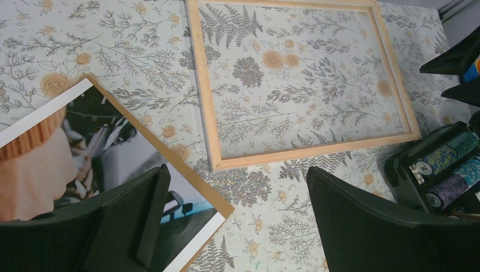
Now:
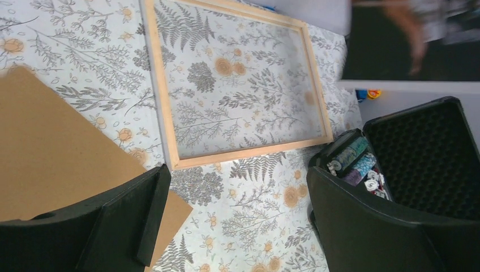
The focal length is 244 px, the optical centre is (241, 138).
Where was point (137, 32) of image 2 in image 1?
[184, 34]
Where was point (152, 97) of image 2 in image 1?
[196, 94]
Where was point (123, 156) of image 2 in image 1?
[165, 152]
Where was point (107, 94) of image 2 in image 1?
[154, 94]
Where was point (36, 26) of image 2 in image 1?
[101, 41]
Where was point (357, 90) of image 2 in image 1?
[461, 75]
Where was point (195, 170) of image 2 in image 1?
[238, 169]
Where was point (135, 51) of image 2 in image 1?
[181, 52]
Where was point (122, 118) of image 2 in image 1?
[167, 116]
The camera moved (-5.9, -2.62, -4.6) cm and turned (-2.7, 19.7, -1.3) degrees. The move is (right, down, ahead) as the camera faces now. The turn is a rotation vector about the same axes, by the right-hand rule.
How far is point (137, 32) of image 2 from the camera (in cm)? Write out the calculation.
Same point in image 1: (184, 34)
Lens distortion: small
Without the rotation = (184, 34) rotated by (2.7, -19.7, 1.3) degrees = (84, -1)
Disparity in x = 84 - 137 = -53 px
Pixels from centre = 84 - 241 = -157 px
Depth = (focal length × move right - pixels from centre × move ahead) / disparity = (244 × (-5.9) - (-157) × (-4.6)) / (-53) = (-1439.6 - 722.2) / (-53) = -2161.8 / (-53) = 40.8 cm
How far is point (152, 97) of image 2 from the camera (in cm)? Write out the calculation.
Same point in image 1: (196, 94)
Lens distortion: small
Without the rotation = (196, 94) rotated by (2.7, -19.7, 1.3) degrees = (100, 73)
Disparity in x = 100 - 152 = -52 px
Pixels from centre = 100 - 241 = -141 px
Depth = (focal length × move right - pixels from centre × move ahead) / disparity = (244 × (-5.9) - (-141) × (-4.6)) / (-52) = (-1439.6 - 648.6) / (-52) = -2088.2 / (-52) = 40.2 cm
